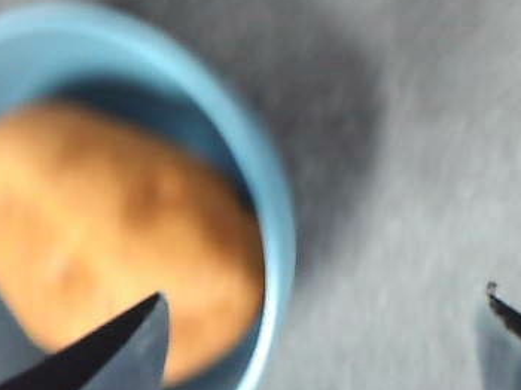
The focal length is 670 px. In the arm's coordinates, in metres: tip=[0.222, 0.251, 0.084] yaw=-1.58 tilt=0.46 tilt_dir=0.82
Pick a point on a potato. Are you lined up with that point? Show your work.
Potato: at (91, 215)
Spot straight below the gripper: (414, 249)
Offset right in the picture ≈ -0.071 m
Offset up in the picture ≈ 0.013 m
Picture right, in the arm's axes = (cos(yaw), sin(yaw)) = (cos(-1.58), sin(-1.58)) = (-0.009, -1.000)
Picture up, in the arm's axes = (-sin(yaw), cos(yaw)) = (1.000, -0.009)
Move = offset right × picture right + offset up × picture up = -0.071 × (-0.009, -1.000) + 0.013 × (1.000, -0.009) = (0.014, 0.071) m
Goal = tip + move = (0.222, 0.251) + (0.014, 0.071) = (0.236, 0.322) m
Length of the move = √(0.014² + 0.071²) = 0.072 m
Lined up (within 0.02 m)? 0.072 ≥ 0.02, so no
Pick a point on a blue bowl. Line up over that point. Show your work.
Blue bowl: at (75, 51)
Spot straight below the gripper: (414, 249)
Offset right in the picture ≈ -0.085 m
Offset up in the picture ≈ 0.056 m
Picture right, in the arm's axes = (cos(yaw), sin(yaw)) = (cos(-1.58), sin(-1.58)) = (-0.009, -1.000)
Picture up, in the arm's axes = (-sin(yaw), cos(yaw)) = (1.000, -0.009)
Move = offset right × picture right + offset up × picture up = -0.085 × (-0.009, -1.000) + 0.056 × (1.000, -0.009) = (0.057, 0.084) m
Goal = tip + move = (0.222, 0.251) + (0.057, 0.084) = (0.279, 0.335) m
Length of the move = √(0.057² + 0.084²) = 0.102 m
Lined up already (within 0.02 m)? 0.102 ≥ 0.02, so no
